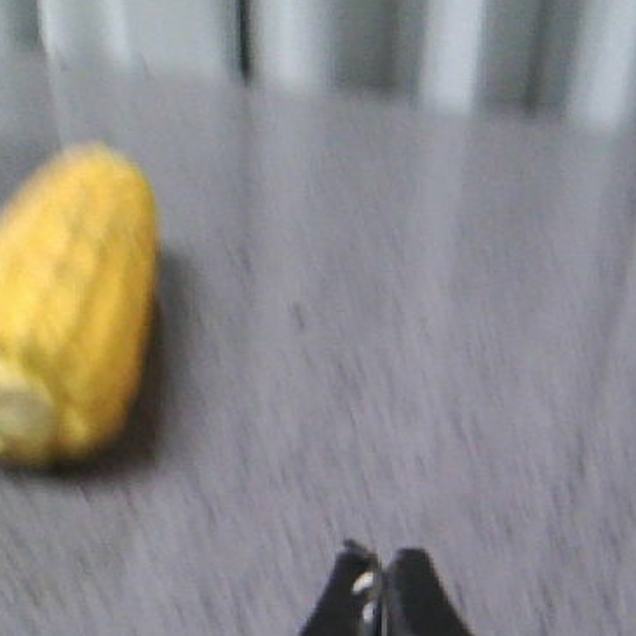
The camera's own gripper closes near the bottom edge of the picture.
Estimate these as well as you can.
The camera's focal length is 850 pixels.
How much more must the gripper move forward for its fingers to be level with the corn?
=> 4.3 in.
Measure how far the corn sits above or below the gripper's centerline in the wrist view.
=> Up by 0.2 in.
